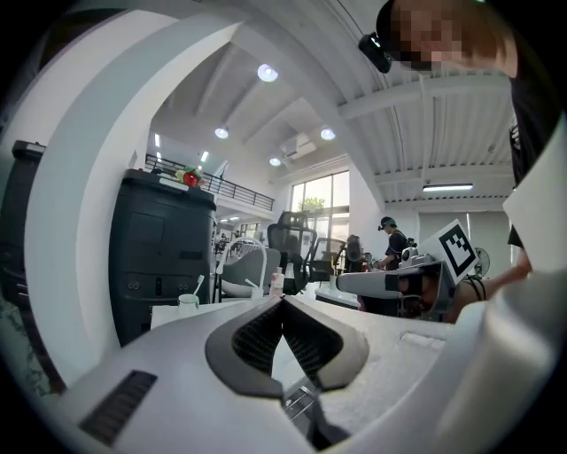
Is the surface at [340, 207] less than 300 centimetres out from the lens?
No.

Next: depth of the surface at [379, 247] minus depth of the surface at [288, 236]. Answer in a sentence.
Taking the surface at [288, 236] as the reference, the surface at [379, 247] is farther away by 249 centimetres.

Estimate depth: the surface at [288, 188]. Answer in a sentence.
The distance between the camera and the surface at [288, 188] comes out to 704 centimetres.

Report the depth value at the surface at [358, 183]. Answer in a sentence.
The distance from the camera to the surface at [358, 183] is 466 centimetres.

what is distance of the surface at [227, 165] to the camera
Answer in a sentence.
The image puts the surface at [227, 165] at a depth of 543 centimetres.

